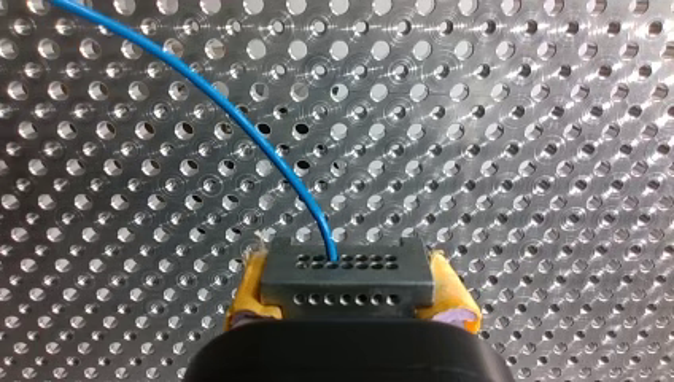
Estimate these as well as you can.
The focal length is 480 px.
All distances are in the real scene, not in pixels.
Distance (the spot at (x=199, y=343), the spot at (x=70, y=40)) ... 18 cm.
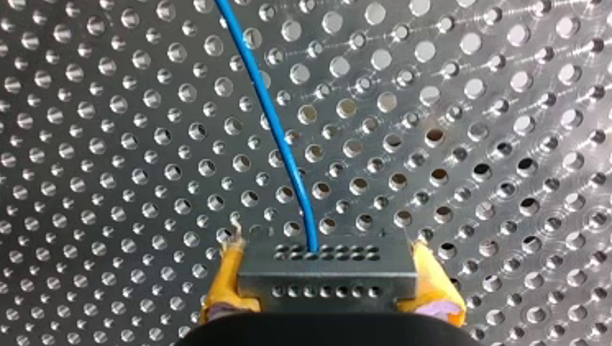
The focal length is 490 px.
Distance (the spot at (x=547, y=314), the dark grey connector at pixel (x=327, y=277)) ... 19 cm.
